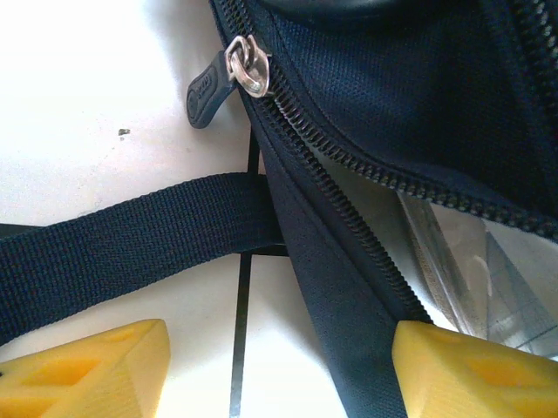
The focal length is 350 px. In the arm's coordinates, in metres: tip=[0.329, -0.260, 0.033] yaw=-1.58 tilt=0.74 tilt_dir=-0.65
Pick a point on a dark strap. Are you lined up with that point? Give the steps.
Dark strap: pixel (132, 252)
Spot straight below the gripper: (248, 321)
Gap right in the picture ≈ -0.037 m
Gap up in the picture ≈ 0.023 m
Picture right, in the arm's axes = (cos(yaw), sin(yaw)) = (cos(-1.58), sin(-1.58)) = (-0.009, -1.000)
Picture up, in the arm's axes = (-sin(yaw), cos(yaw)) = (1.000, -0.009)
Move = gap right × picture right + gap up × picture up = -0.037 × (-0.009, -1.000) + 0.023 × (1.000, -0.009) = (0.023, 0.037) m
New position = tip + move = (0.329, -0.260) + (0.023, 0.037) = (0.352, -0.223) m
Distance to move = √(0.023² + 0.037²) = 0.044 m
Lined up (within 0.02 m)? 0.044 ≥ 0.02, so no
